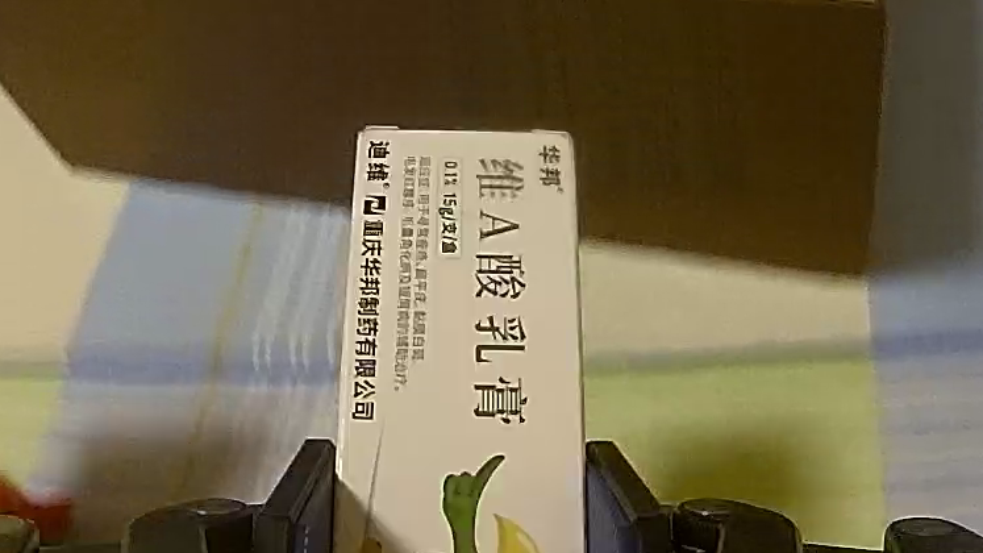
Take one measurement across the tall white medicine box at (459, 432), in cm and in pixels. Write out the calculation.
Real span ≈ 3.4 cm
Edges: (340, 431), (585, 435)
Span in pixels = √((585 - 340)² + (435 - 431)²) = 245 px
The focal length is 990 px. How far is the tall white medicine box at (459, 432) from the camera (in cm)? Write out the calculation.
Depth = focal length · real span / span in pixels = 990 · 3.4 / 245 = 13.7 cm
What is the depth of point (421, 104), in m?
0.29
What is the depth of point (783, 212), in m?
0.28
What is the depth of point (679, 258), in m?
0.32
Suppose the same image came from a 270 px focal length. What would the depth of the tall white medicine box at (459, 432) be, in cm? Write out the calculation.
Depth = focal length · real span / span in pixels = 270 · 3.4 / 245 = 3.7 cm
